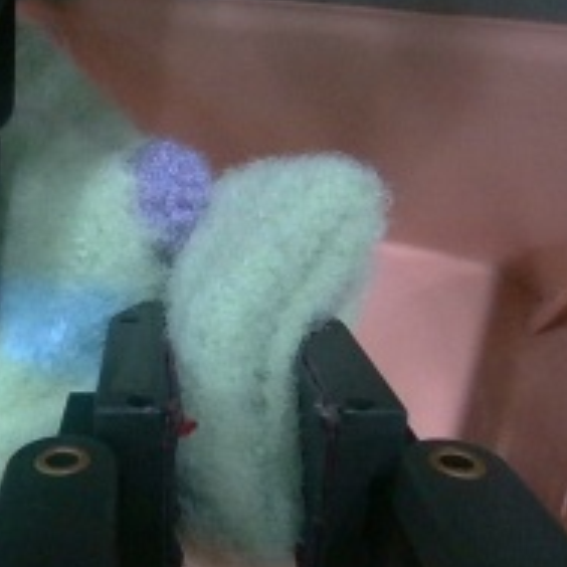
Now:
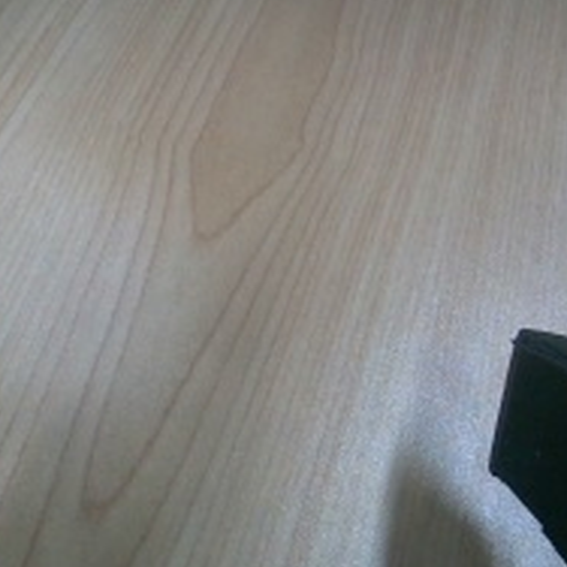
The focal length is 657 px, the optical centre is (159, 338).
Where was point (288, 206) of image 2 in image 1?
out of view
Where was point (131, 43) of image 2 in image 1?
out of view
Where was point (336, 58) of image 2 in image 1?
out of view
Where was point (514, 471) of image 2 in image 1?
on the gripper
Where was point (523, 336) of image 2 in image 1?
on the gripper
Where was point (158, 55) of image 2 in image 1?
out of view
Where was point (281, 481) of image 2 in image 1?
out of view
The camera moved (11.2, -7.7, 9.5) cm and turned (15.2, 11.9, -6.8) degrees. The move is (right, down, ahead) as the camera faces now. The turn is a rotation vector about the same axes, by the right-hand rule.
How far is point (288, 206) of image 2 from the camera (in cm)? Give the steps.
Match in image 1: out of view, so can't triangulate
Depth by eye ~ 13.8 cm
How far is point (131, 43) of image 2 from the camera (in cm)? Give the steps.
Match in image 1: out of view, so can't triangulate
Depth by eye ~ 16.5 cm
